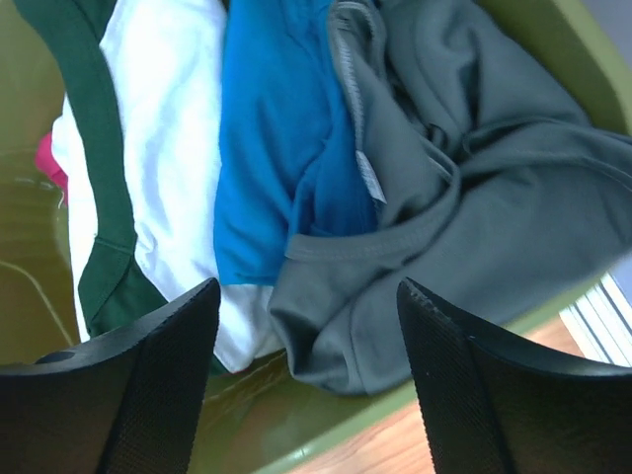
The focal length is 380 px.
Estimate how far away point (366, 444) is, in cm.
33.7
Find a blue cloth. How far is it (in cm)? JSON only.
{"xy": [290, 180], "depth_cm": 20.9}
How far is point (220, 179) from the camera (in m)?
0.20
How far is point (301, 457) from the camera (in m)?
0.17
